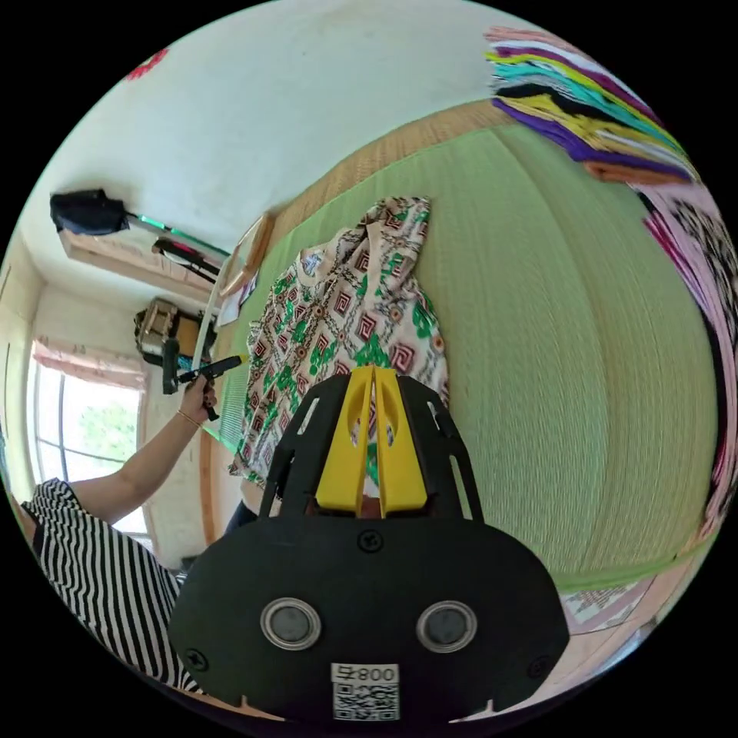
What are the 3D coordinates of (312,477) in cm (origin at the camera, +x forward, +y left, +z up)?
(6.4, 1.9, -3.3)

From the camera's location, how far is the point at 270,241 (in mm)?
685

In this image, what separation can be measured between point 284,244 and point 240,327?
12.81 inches

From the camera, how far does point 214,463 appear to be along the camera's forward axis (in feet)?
7.72

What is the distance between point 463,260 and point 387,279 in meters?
0.10

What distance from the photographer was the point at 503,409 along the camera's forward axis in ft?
0.58

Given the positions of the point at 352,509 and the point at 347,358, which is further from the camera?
the point at 347,358

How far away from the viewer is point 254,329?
573 mm

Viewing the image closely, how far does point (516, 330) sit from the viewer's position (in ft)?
0.59

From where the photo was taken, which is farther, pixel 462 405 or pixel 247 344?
pixel 247 344

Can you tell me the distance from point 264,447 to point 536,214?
0.59 meters

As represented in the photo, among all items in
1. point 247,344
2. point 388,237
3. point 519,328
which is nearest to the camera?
point 519,328

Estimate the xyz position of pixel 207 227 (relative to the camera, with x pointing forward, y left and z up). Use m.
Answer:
(0.743, 0.838, 0.747)

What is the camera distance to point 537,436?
15.2 centimetres

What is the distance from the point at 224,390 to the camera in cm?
65.1

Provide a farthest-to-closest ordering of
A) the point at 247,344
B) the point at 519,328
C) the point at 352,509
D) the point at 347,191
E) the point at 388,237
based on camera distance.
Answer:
the point at 247,344, the point at 347,191, the point at 388,237, the point at 519,328, the point at 352,509

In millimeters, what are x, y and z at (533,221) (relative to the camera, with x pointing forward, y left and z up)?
(173, -193, 184)

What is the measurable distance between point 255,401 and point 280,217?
0.74m

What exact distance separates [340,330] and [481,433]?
25.1 centimetres

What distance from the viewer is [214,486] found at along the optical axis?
226.3 centimetres

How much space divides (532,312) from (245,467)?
1.923 ft

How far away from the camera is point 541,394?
0.16m

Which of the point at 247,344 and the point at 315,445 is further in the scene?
the point at 247,344
